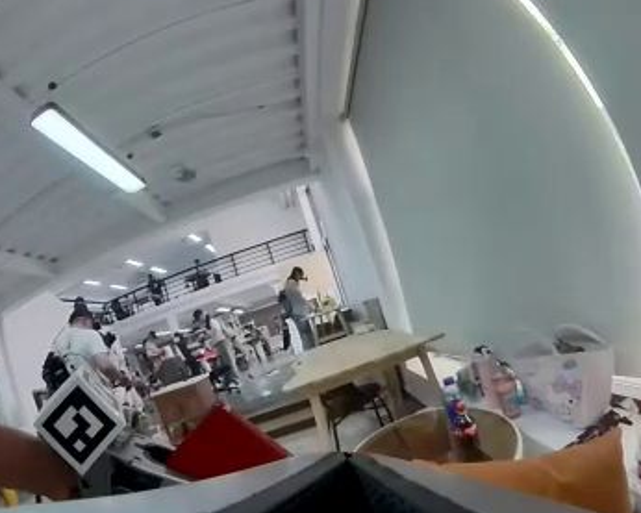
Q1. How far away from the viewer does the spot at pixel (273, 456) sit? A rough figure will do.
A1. 24 cm

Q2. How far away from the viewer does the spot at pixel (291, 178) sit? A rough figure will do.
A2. 348 cm

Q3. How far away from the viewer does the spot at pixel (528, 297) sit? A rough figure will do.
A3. 91 cm

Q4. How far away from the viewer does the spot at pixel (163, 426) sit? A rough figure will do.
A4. 268 cm

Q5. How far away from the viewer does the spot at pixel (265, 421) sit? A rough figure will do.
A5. 266 cm

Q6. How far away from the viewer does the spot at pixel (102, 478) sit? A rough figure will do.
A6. 17 cm

